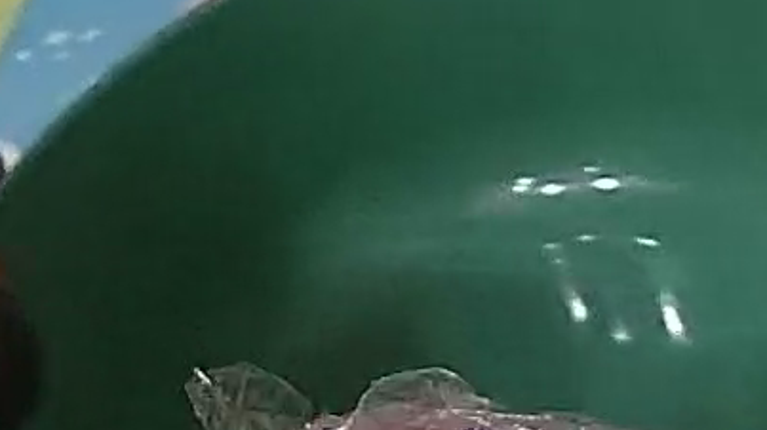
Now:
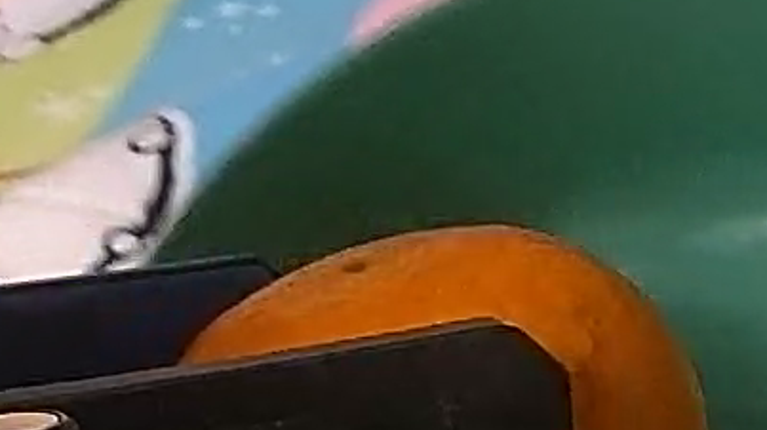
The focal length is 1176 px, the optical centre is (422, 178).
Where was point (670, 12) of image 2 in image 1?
out of view
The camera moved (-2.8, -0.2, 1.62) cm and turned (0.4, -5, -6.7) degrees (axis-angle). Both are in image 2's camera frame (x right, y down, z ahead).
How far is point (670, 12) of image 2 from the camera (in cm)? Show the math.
Same point in image 1: out of view, so can't triangulate
Depth ≈ 25.0 cm
